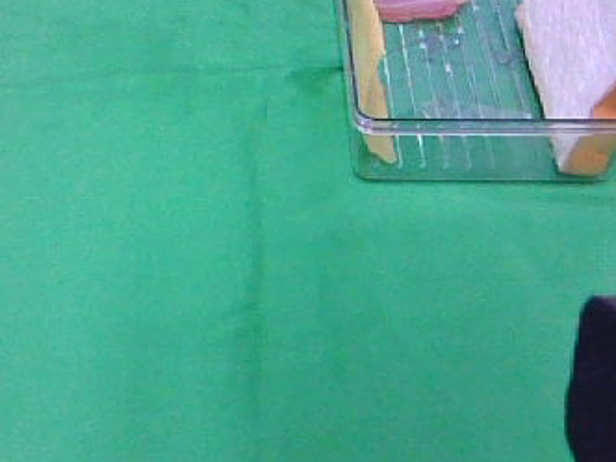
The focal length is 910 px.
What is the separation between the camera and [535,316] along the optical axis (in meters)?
0.414

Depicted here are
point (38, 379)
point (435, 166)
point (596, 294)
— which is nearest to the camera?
point (38, 379)

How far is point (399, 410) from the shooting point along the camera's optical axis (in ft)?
1.263

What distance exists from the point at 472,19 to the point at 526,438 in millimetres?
236

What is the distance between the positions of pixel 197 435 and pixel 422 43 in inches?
9.73

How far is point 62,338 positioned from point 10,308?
0.028 metres

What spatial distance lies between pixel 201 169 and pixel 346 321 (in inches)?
4.07

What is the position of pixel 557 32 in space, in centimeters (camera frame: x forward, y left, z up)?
(46.0, -12.2, 9.8)

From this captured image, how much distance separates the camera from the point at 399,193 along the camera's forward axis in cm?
44.4

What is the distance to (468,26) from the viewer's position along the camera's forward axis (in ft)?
1.671

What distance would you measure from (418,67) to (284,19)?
79mm

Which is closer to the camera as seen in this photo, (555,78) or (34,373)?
(34,373)

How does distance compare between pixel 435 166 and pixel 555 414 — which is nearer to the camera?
pixel 555 414

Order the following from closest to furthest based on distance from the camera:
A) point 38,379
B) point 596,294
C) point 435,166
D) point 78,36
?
point 38,379 → point 596,294 → point 435,166 → point 78,36

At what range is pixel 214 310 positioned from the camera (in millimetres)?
402

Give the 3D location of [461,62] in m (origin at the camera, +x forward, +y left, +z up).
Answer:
(0.494, -0.081, 0.090)

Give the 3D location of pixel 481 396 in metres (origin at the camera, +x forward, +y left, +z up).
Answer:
(0.391, -0.069, -0.065)

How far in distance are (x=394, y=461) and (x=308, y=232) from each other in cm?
10.7

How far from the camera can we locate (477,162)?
455mm

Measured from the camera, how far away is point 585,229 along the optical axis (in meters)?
0.440

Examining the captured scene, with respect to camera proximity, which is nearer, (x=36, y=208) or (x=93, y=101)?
(x=36, y=208)

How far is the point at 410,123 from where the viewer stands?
40.9cm

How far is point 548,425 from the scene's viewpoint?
38.7 cm
